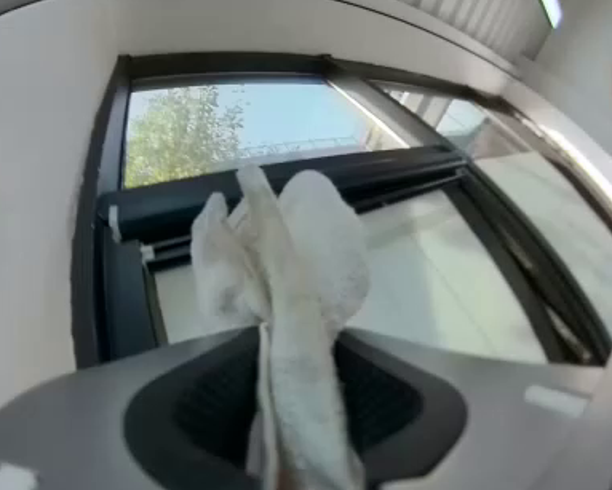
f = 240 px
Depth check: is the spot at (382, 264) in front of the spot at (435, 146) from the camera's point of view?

Yes

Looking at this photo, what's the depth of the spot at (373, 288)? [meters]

0.456 m

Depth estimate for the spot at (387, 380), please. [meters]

0.075 m

